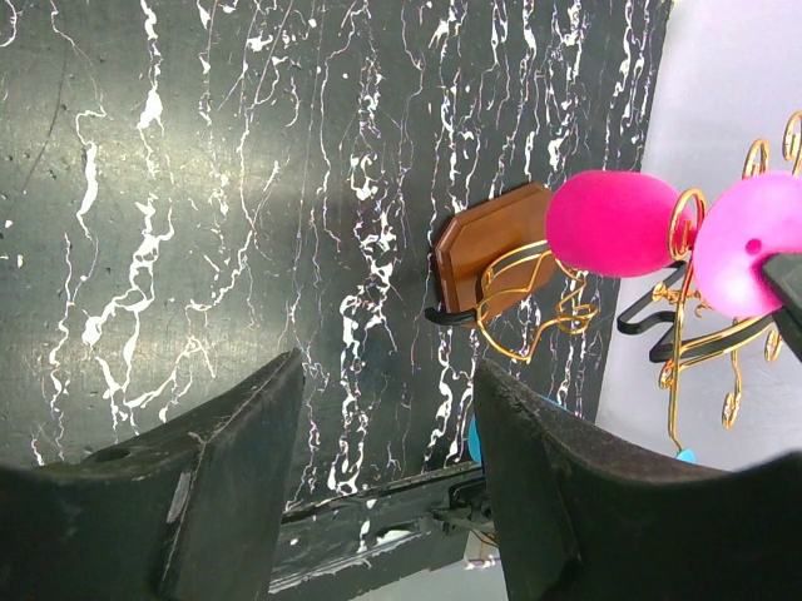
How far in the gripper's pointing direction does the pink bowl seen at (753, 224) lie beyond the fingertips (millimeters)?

111

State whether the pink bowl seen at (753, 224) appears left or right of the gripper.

right

